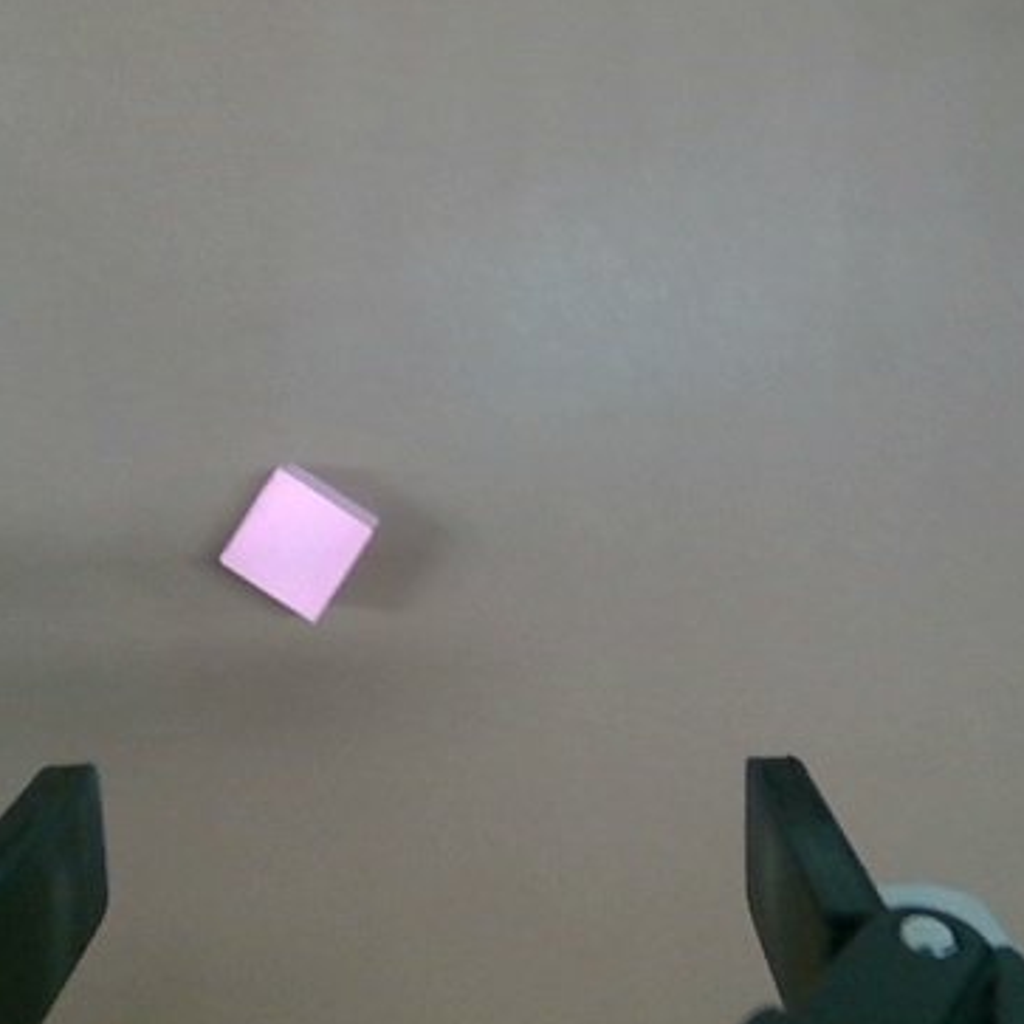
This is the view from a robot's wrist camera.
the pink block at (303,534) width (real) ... 6.3 cm
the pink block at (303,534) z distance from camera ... 59.6 cm
